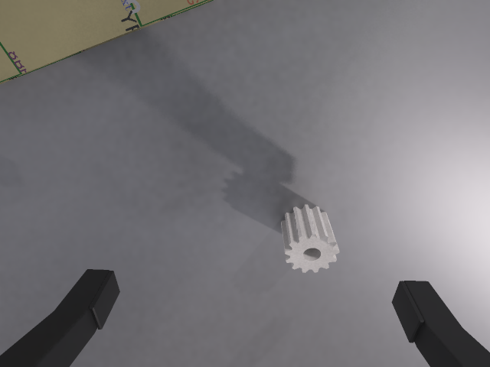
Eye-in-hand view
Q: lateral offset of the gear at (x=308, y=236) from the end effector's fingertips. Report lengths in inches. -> right by 0.8
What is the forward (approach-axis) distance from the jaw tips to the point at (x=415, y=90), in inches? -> 1.2
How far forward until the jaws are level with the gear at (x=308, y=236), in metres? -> 0.014
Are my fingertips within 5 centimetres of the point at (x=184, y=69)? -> No
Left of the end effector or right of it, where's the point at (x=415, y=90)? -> right
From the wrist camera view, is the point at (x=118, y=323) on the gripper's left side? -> Yes
